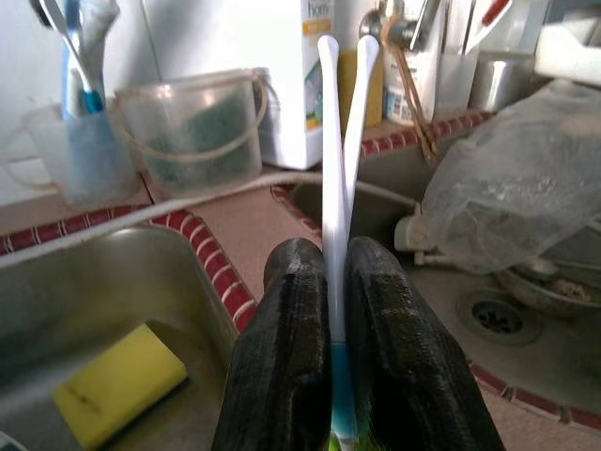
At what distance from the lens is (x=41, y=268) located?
297 mm

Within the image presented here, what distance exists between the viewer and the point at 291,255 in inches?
3.37

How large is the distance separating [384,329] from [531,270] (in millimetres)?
452

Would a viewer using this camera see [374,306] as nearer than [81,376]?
Yes

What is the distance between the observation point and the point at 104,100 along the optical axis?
301 millimetres

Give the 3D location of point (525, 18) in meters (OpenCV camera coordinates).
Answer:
(0.288, -0.265, 0.476)

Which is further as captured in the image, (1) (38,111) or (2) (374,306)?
(1) (38,111)

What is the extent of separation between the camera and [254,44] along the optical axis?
32.8 cm

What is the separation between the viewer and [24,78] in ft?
1.030

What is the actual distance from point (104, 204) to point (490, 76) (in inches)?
19.46

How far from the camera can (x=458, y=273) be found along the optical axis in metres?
0.465

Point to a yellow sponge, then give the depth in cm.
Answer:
(117, 381), 32.2 cm

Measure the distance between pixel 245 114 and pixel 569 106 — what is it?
1.194 feet

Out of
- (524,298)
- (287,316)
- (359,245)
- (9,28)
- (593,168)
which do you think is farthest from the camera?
(524,298)

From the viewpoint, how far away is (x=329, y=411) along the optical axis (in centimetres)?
6.3

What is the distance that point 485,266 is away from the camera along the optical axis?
1.279 ft

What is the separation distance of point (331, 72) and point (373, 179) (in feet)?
1.075

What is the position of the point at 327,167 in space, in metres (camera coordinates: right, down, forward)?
(0.007, -0.016, 0.104)
